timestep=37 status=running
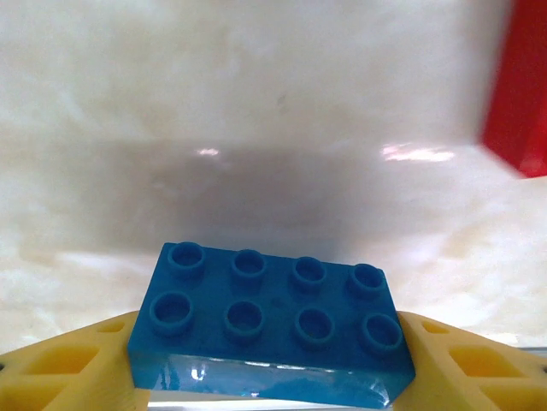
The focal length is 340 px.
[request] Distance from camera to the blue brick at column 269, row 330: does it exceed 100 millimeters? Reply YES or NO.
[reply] NO.
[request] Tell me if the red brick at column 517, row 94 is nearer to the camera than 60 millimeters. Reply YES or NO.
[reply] NO.
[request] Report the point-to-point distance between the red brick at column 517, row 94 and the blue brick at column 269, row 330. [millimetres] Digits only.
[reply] 78
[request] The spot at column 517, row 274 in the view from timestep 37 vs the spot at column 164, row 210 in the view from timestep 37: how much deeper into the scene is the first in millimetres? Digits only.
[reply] 25
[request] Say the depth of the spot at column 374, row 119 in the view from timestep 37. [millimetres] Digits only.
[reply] 87
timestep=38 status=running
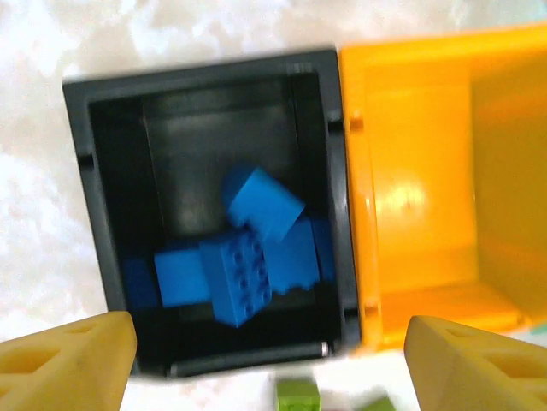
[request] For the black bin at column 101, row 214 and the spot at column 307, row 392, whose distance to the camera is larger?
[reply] spot at column 307, row 392
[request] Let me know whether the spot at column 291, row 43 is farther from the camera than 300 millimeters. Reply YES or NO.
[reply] NO.
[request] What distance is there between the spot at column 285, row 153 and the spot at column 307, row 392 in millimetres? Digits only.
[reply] 174
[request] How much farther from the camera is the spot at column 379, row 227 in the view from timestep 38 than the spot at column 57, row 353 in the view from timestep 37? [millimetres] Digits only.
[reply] 167
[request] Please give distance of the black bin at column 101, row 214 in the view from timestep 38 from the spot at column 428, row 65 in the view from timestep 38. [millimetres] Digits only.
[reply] 172
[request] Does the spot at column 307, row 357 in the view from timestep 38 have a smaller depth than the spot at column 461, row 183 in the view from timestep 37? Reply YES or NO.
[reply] NO.
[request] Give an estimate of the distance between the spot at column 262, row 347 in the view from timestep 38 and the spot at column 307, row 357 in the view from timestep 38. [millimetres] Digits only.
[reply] 28
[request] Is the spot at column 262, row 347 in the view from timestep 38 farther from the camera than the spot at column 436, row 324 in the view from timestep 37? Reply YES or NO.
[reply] YES.
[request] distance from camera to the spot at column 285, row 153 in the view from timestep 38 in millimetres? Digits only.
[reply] 227
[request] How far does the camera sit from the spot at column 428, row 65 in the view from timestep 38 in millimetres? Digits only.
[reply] 164
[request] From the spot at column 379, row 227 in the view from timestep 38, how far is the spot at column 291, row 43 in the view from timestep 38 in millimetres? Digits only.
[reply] 138
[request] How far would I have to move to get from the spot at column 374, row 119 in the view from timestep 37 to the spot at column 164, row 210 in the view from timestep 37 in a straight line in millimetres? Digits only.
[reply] 64
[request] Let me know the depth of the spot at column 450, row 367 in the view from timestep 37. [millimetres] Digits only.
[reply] 64
